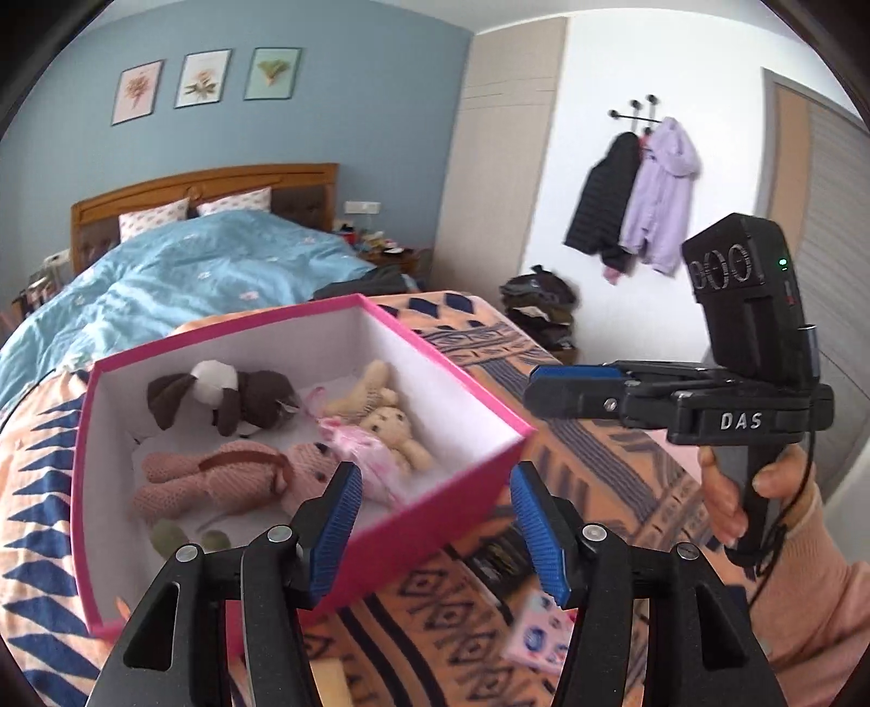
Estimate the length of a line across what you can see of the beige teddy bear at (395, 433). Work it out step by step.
Actual size ≈ 7.3 cm
Edge pixels: (373, 410), (428, 468)
Apparent size = √((428 − 373)² + (468 − 410)²) = 80 px
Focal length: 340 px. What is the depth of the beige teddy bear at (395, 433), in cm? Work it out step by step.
Distance from the camera = focal length × actual size ÷ apparent size = 340 × 7.3 ÷ 80 = 31.0 cm
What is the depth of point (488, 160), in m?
1.780
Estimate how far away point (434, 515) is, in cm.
18.1
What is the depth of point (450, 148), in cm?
200.3
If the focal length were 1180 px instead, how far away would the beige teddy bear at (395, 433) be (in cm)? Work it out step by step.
Distance from the camera = focal length × actual size ÷ apparent size = 1180 × 7.3 ÷ 80 = 107.7 cm
